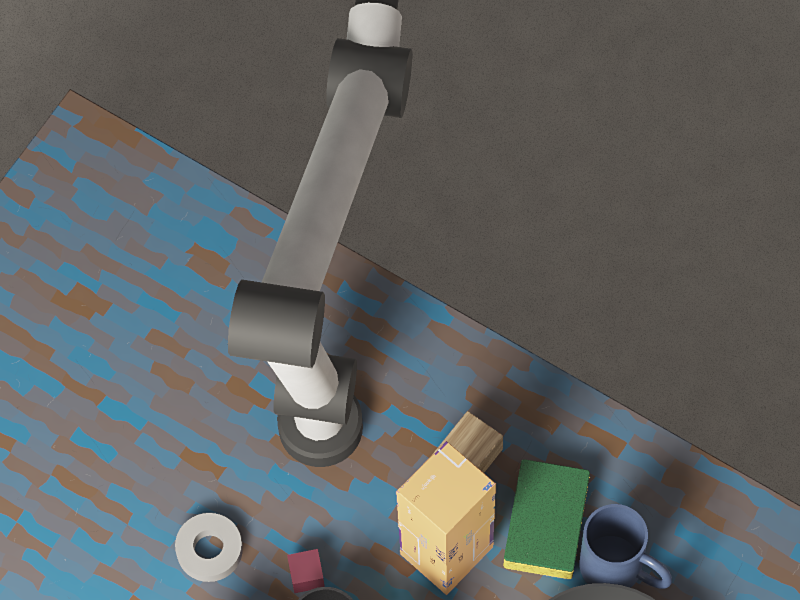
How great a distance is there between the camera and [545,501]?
290.4 centimetres

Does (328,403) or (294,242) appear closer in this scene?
(294,242)

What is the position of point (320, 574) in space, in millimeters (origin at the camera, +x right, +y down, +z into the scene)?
(-82, 285, 2877)

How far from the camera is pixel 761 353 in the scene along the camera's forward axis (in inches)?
157.56

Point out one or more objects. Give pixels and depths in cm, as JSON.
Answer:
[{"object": "mug", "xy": [618, 549], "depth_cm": 291.1}]

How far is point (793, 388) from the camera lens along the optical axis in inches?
156.69

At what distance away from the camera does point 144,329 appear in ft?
9.919

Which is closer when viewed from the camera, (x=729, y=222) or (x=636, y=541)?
(x=636, y=541)

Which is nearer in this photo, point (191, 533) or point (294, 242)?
point (294, 242)

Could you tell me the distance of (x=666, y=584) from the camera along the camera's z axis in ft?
9.320

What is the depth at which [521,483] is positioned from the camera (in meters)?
2.912

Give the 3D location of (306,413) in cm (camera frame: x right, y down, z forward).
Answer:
(-9.6, 11.6, 284.2)

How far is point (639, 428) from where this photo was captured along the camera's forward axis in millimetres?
2968

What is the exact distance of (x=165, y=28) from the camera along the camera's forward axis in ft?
13.875

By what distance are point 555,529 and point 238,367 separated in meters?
0.392

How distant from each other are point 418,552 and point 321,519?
0.441 ft

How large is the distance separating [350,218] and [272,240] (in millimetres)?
1040

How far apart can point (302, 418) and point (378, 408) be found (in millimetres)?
126
